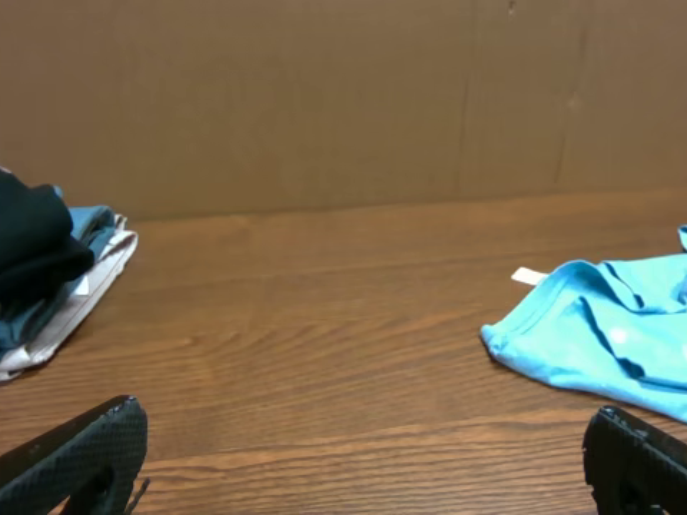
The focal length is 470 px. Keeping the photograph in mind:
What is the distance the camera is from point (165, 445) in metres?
0.301

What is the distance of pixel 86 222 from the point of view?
45.1 cm

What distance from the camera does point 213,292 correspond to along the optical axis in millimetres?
455

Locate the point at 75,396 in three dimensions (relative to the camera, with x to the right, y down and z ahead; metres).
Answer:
(-0.192, 0.100, 0.342)

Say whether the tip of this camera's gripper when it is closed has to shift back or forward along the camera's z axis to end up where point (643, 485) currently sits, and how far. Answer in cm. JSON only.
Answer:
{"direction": "back", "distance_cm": 2.1}

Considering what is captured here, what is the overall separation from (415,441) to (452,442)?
0.024 m

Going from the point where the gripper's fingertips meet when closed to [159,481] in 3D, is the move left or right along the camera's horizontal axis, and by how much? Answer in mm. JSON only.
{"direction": "left", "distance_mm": 113}

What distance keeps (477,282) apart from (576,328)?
4.13 inches

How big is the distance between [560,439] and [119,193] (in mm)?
554

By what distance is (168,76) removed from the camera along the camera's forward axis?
52.9cm

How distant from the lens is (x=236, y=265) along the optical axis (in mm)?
498

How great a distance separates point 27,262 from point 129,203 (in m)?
0.284

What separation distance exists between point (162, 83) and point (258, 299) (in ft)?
0.925

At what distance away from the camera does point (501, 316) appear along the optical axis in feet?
1.321

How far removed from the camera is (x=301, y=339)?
38.7 centimetres

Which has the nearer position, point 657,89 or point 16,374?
point 16,374

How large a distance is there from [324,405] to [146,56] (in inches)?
16.80

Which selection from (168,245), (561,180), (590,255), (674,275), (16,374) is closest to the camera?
(16,374)

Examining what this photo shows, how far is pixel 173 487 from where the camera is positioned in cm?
27.4

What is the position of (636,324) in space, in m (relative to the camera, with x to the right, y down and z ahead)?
(0.244, 0.056, 0.372)

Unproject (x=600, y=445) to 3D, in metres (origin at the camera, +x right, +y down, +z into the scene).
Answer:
(0.050, 0.037, 0.087)

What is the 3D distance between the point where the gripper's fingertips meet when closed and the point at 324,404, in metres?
0.240

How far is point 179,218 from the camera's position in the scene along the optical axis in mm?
614

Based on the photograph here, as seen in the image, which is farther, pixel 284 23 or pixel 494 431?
pixel 284 23

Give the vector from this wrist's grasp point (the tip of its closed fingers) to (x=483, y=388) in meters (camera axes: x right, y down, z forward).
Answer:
(0.097, 0.061, 0.235)

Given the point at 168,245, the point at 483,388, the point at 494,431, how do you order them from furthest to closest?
the point at 168,245
the point at 483,388
the point at 494,431
